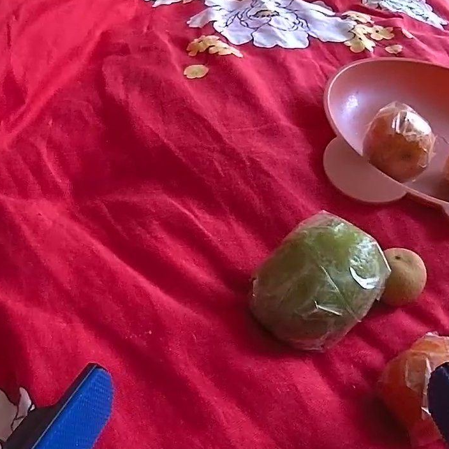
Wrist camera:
Input: If this picture were projected onto a translucent screen, which side would the plastic-wrapped green fruit at (323, 279) be on for someone watching from behind it: left or right? Format: JSON
Output: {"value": "left"}
Input: To move the plastic-wrapped green fruit at (323, 279) closer to the middle of the picture, which way would it have to go, left or right? Format: JSON
Output: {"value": "left"}
